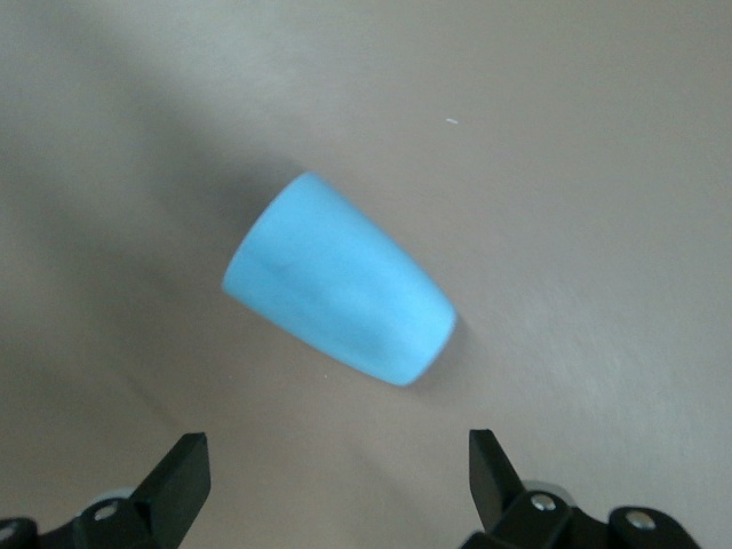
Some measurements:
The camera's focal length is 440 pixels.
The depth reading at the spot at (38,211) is 11.4 inches.
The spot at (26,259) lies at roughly 11.4 inches from the camera.
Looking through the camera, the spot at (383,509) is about 10.7 inches away.
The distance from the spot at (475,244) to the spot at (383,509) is 6.8 inches.
